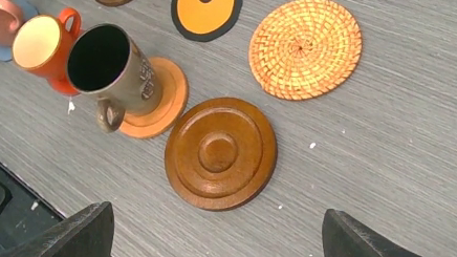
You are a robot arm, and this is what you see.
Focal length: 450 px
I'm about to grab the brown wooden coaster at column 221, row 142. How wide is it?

0.110 meters

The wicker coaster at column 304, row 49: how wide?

0.105 meters

